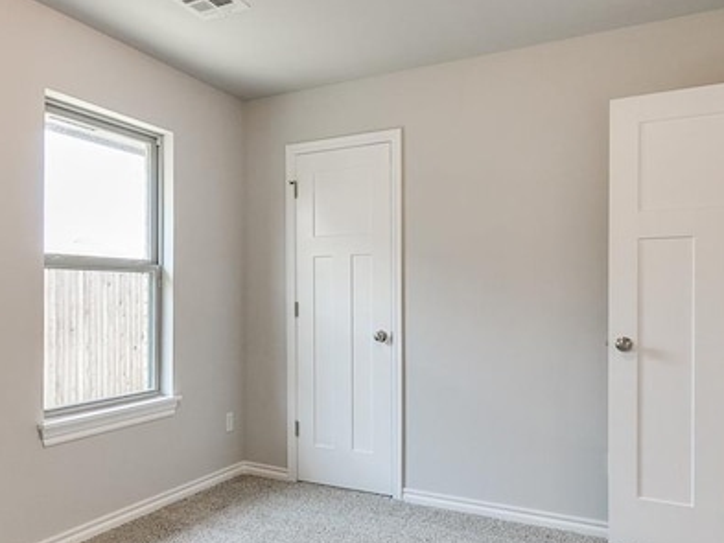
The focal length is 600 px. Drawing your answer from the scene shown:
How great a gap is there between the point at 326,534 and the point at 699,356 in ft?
6.07

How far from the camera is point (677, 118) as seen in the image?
2.69 m

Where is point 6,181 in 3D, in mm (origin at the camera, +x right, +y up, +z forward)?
(-1494, 375, 2463)

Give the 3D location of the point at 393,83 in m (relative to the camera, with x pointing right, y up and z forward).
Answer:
(0.17, 1.06, 3.53)

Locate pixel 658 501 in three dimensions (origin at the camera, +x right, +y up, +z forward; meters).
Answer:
(1.30, -1.01, 2.62)

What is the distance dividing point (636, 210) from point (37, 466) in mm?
2884

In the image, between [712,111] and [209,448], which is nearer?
[712,111]

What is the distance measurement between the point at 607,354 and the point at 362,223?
151 cm

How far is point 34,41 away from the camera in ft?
8.57

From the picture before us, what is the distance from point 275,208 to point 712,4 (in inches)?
96.9

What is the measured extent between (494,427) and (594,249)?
3.40 feet

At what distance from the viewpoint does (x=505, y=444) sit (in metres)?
3.11

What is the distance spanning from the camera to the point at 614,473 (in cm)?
271

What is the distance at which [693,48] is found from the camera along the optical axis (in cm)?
288

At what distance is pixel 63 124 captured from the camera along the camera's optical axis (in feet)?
9.39

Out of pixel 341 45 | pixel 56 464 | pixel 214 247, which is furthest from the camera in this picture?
pixel 214 247

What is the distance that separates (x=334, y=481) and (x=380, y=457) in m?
0.37

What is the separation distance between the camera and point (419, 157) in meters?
3.43

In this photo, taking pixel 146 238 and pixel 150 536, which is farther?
pixel 146 238

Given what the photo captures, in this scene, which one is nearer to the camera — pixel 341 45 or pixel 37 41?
pixel 37 41

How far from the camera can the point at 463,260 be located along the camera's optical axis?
129 inches

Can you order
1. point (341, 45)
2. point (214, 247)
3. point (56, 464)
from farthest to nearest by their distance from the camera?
point (214, 247) > point (341, 45) > point (56, 464)

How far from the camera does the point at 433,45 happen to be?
124 inches
